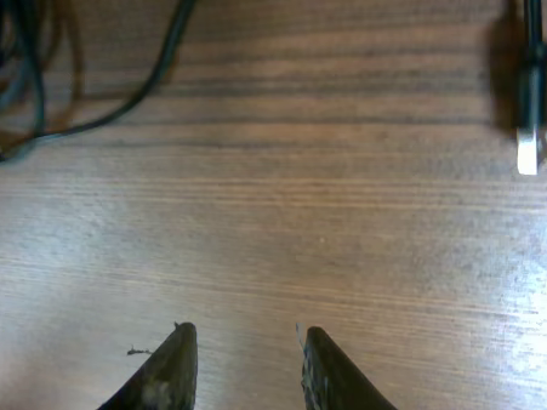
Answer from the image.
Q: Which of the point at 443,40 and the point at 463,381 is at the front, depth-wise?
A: the point at 443,40
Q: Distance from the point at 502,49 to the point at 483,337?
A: around 10.5 cm
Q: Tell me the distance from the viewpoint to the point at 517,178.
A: around 12.4 cm
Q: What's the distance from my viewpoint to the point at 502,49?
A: around 10.9 cm
